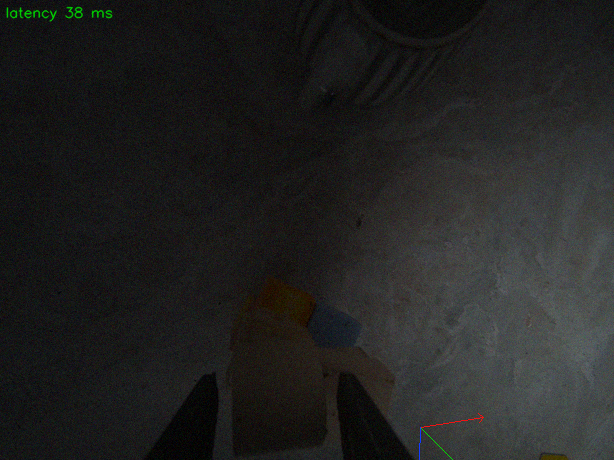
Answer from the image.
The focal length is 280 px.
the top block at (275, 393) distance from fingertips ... 0.2 inches
